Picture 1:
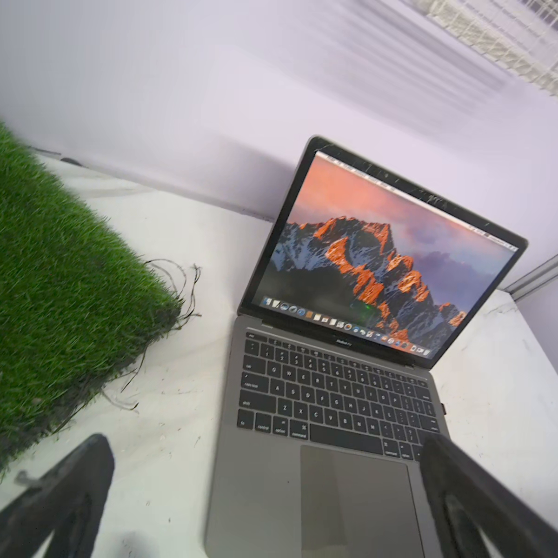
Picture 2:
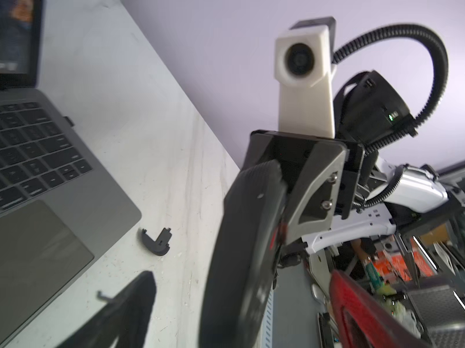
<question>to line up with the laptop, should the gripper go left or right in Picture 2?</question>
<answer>left</answer>
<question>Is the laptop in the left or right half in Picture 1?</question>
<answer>right</answer>
